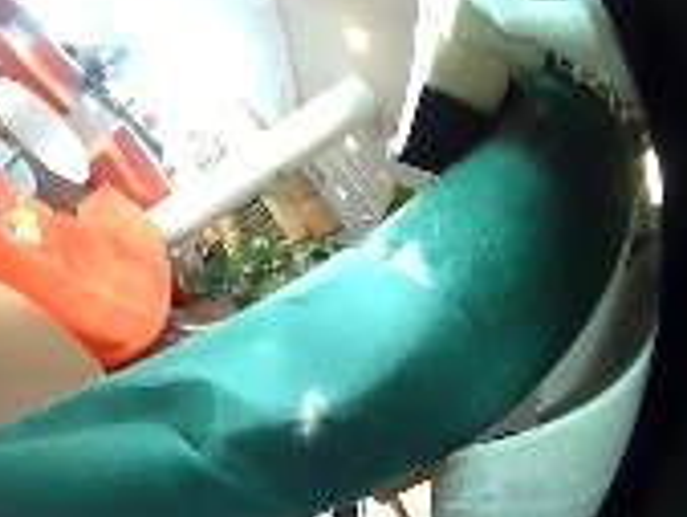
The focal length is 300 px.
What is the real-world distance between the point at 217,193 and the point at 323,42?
2.51 meters

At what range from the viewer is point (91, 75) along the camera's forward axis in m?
3.48

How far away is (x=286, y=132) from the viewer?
3411 millimetres

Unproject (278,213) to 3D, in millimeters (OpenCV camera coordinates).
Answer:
(-1331, -954, 6743)

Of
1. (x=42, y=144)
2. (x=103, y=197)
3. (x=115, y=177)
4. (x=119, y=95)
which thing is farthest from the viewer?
(x=119, y=95)

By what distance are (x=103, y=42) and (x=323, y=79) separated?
3681mm

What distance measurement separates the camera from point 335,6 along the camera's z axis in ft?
9.84

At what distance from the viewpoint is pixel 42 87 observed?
1.58m

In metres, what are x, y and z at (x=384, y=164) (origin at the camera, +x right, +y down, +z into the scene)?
(0.609, -1.190, 4.442)

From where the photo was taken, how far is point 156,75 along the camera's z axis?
4.24 meters

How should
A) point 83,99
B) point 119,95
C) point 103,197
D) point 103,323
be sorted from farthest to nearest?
point 119,95 > point 83,99 > point 103,197 > point 103,323

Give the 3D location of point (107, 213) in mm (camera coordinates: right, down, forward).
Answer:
(-1598, -339, 1717)

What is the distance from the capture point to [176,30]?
13.119 feet

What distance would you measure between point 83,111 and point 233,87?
283.1 centimetres

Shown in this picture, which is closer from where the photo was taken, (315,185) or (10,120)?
(10,120)

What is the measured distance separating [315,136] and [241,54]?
2.82 meters

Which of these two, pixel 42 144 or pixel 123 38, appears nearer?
pixel 42 144

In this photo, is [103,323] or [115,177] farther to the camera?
[115,177]

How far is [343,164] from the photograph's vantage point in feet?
18.20

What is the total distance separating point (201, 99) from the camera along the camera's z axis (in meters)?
4.95

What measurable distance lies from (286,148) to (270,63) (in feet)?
9.14

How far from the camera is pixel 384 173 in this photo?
4.55 m

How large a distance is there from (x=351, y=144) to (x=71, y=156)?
408.2cm
